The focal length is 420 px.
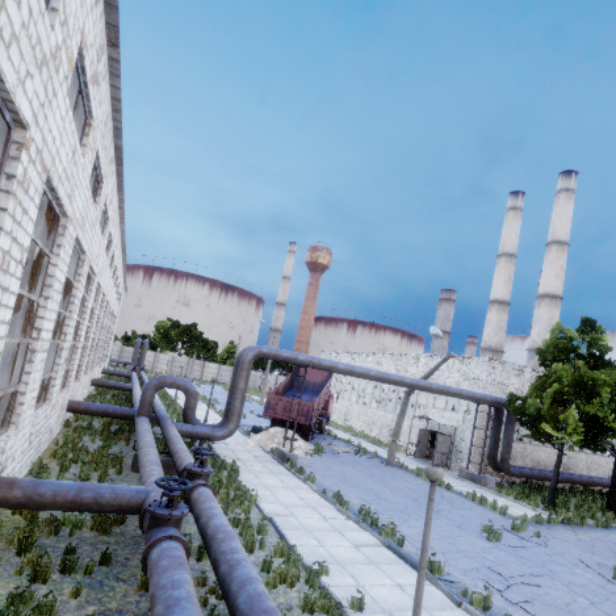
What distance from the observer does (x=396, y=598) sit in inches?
333

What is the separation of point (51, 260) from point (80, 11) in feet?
16.7

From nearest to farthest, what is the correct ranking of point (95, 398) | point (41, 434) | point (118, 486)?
point (118, 486) < point (41, 434) < point (95, 398)

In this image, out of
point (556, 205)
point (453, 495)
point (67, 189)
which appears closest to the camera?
point (67, 189)

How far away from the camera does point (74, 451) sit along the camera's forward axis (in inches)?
568

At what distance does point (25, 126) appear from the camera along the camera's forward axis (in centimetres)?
611

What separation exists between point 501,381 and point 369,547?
2022 cm

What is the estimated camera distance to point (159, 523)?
272 inches

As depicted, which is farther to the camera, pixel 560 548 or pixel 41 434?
pixel 560 548

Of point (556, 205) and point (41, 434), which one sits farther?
point (556, 205)

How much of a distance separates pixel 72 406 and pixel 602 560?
21.8 meters

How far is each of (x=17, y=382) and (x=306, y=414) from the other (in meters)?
18.1

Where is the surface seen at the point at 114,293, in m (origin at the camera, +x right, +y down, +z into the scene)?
(-16.35, -1.03, 35.89)

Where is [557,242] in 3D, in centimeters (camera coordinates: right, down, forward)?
(2789, -706, 4783)

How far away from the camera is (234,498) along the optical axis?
12.6m

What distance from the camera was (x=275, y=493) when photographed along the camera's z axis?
14.5 metres

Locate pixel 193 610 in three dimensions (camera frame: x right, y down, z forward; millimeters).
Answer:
(-1370, 3632, 4711)

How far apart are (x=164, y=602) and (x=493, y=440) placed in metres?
25.4

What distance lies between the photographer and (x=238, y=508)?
39.9 feet

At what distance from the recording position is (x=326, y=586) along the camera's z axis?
8121 mm

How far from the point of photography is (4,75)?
5084 mm

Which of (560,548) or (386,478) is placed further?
(386,478)

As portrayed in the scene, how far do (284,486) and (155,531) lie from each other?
31.3 feet
